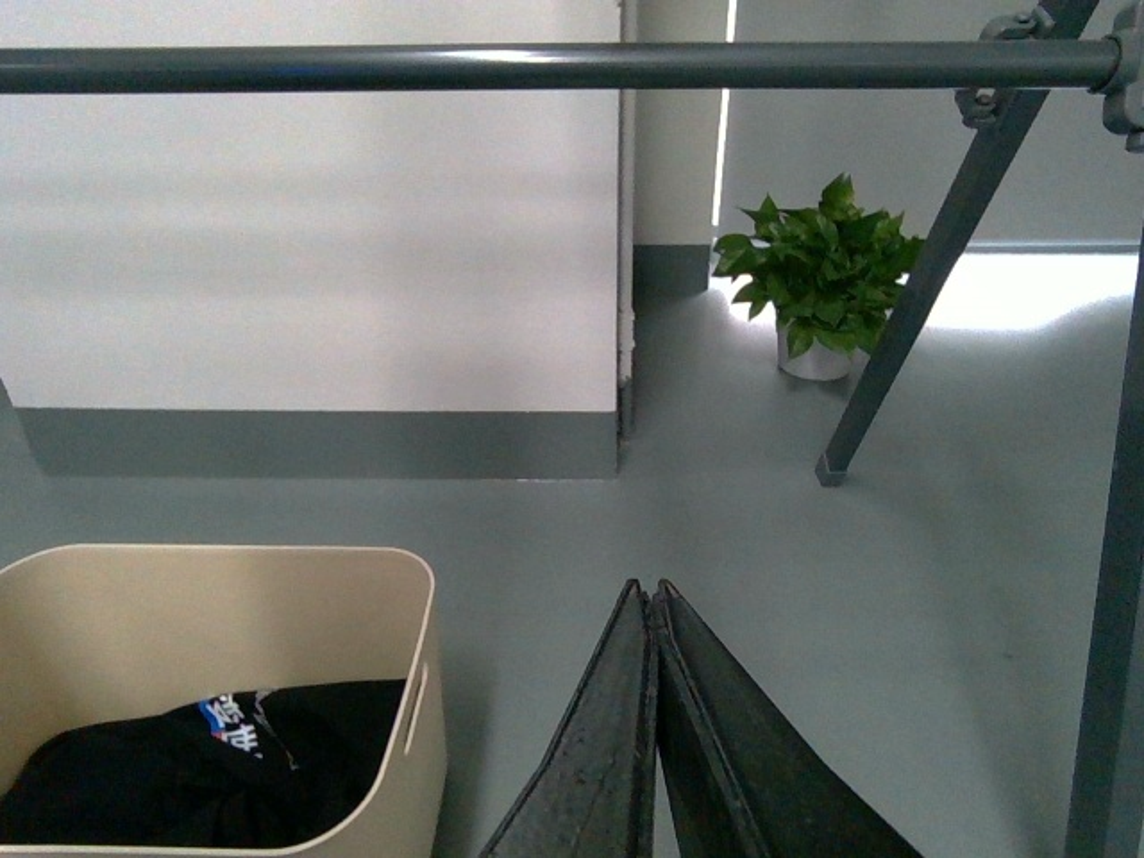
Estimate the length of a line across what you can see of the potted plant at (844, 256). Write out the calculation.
Physical size ≈ 28.0 cm
Edges: (774, 306), (901, 216)
Apparent size = √((901 - 774)² + (306 - 216)²) = 156 px
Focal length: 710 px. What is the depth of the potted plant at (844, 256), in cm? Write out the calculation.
Distance from the camera = focal length × physical size / apparent size = 710 × 28.0 / 156 = 127.4 cm
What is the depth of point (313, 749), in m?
0.61
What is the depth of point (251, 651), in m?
0.64
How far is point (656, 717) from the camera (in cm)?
8.5
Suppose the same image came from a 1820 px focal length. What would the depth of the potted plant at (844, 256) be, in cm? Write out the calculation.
Distance from the camera = focal length × physical size / apparent size = 1820 × 28.0 / 156 = 326.7 cm
